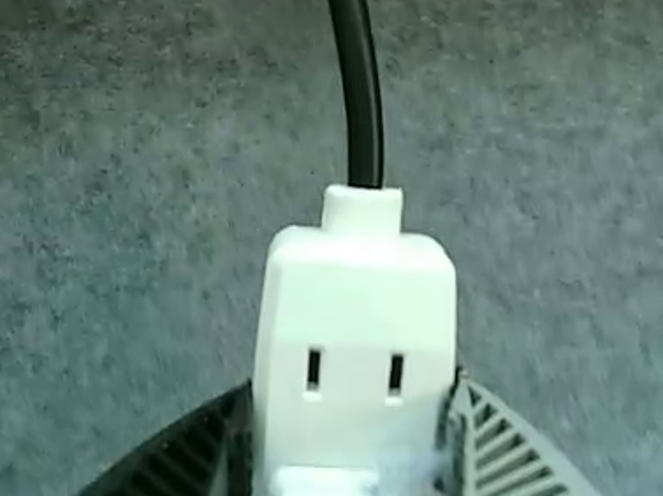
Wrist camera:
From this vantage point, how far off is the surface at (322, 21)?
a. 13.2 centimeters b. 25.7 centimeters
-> b.
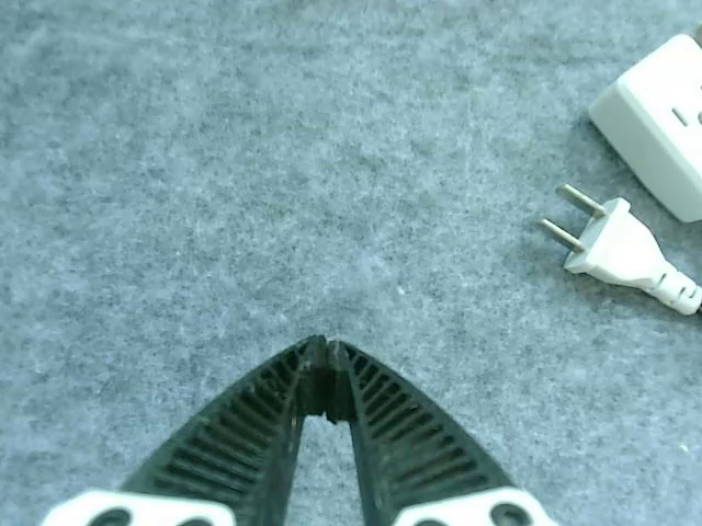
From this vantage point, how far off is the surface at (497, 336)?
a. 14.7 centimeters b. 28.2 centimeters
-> a.
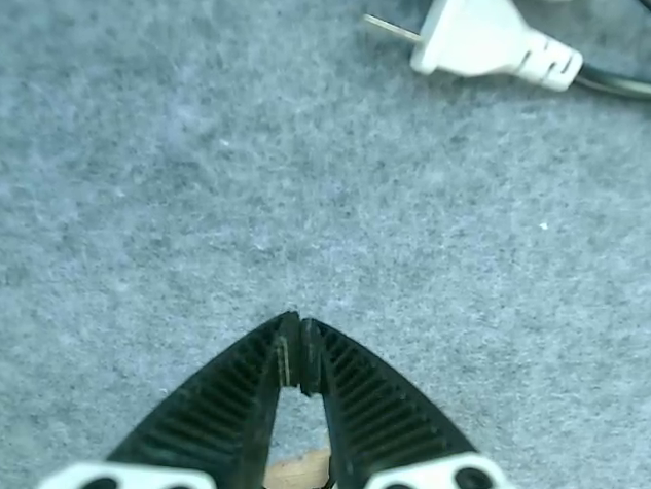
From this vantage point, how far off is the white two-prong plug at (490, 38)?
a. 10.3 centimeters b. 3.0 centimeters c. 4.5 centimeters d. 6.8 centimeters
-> a.
